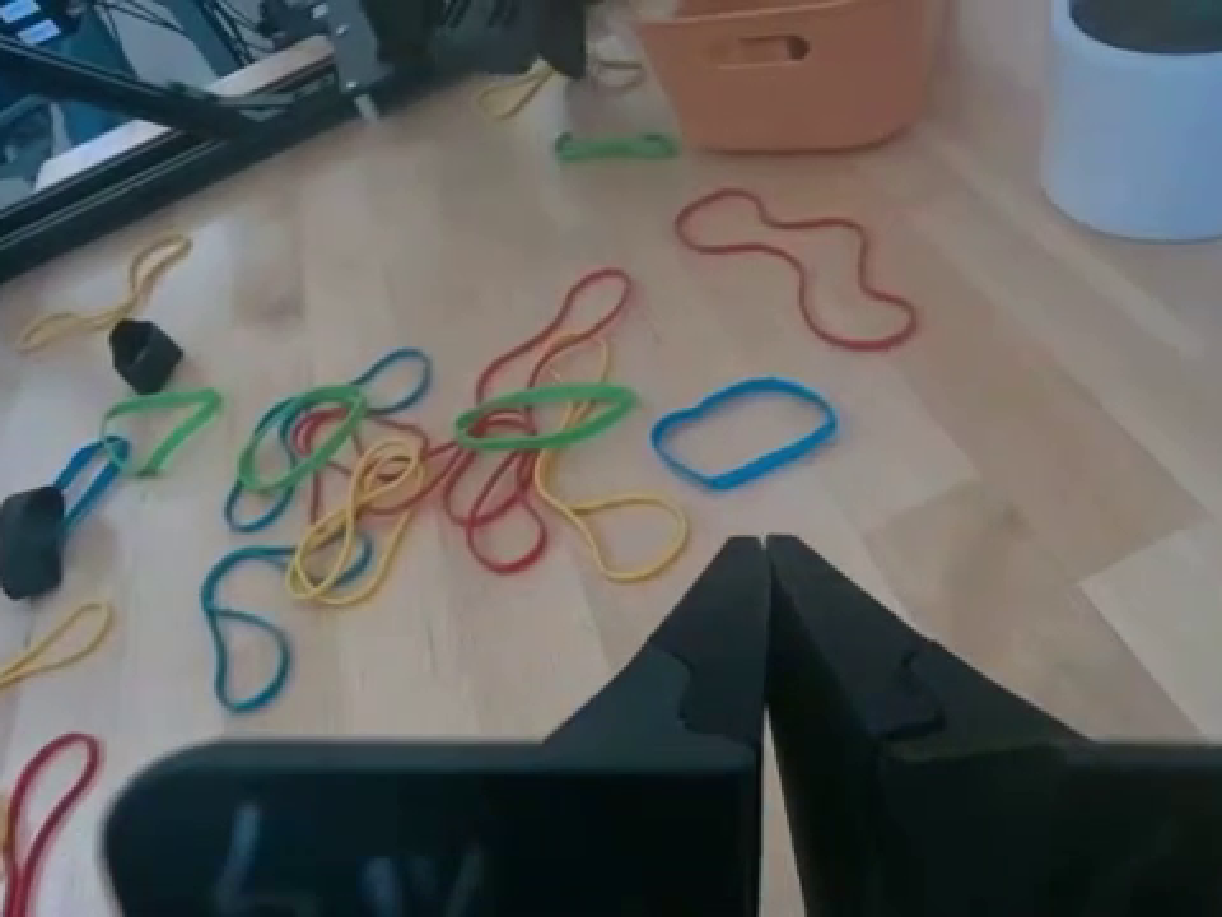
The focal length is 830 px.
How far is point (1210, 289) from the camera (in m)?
0.297
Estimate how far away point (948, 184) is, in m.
0.370
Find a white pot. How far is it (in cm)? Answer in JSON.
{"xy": [1187, 131], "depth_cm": 28.4}
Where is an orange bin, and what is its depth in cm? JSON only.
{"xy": [793, 75], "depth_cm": 36.9}
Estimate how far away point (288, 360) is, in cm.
42.8
